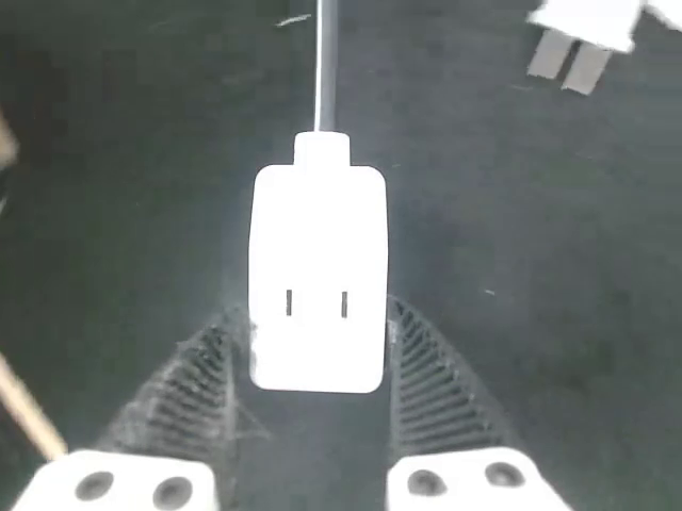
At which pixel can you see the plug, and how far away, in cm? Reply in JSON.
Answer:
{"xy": [585, 26], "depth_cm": 15.1}

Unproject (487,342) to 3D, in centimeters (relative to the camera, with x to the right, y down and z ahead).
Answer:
(5.4, 3.3, 17.3)

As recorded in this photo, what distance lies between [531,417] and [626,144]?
10.2 centimetres

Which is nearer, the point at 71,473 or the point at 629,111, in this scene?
the point at 71,473

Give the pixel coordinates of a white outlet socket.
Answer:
[318,272]

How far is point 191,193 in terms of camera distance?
0.162 metres

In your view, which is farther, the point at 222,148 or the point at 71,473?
the point at 222,148

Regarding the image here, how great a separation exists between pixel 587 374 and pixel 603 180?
0.070 metres

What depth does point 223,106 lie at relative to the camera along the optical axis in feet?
0.523

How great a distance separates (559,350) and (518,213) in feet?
0.172

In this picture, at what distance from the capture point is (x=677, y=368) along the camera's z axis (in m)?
0.178

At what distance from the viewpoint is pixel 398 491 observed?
0.243 ft

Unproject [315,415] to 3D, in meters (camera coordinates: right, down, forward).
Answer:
(-0.007, 0.059, 0.173)

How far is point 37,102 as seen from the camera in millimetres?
157

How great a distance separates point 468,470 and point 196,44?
0.475 feet

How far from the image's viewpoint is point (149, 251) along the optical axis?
164 mm

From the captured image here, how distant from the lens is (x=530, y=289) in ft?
0.564

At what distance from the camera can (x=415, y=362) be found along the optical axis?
105mm
